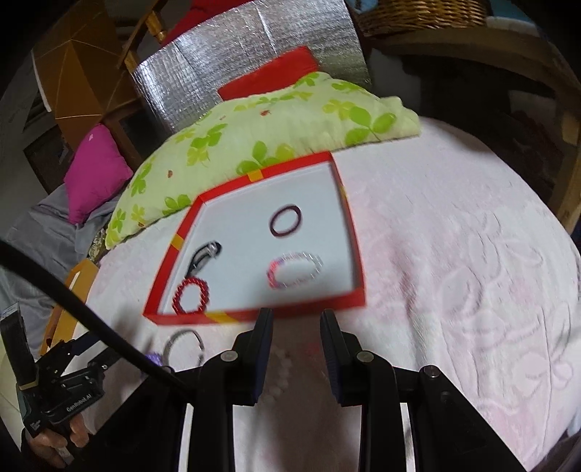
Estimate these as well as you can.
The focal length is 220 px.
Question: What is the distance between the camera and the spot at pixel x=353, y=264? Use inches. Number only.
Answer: 8.7

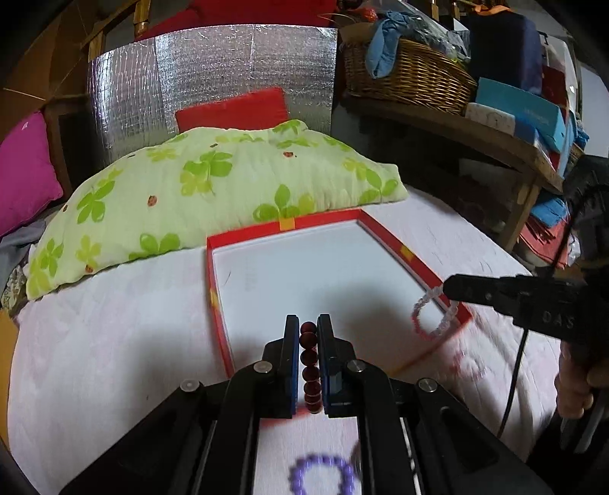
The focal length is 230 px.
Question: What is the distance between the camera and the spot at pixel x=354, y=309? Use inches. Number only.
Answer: 10.3

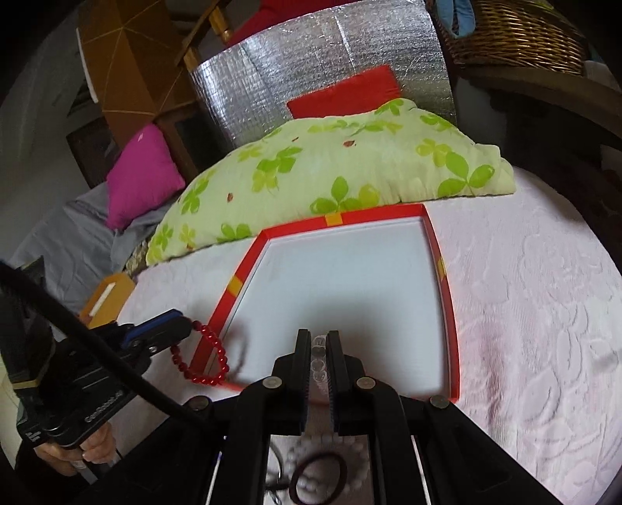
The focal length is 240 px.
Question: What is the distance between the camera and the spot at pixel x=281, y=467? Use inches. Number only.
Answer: 6.2

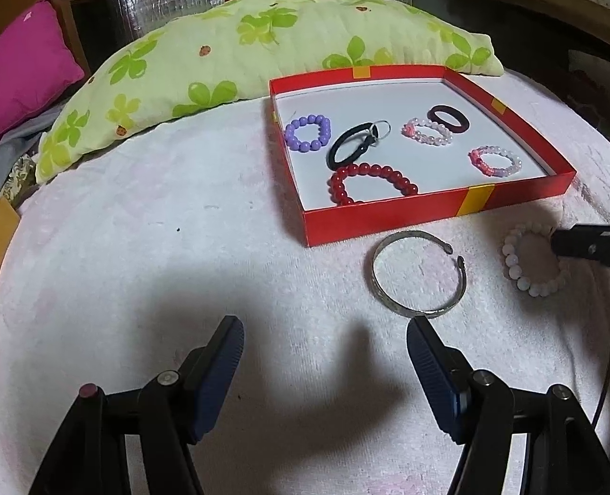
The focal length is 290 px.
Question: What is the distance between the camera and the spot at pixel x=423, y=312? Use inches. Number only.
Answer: 6.1

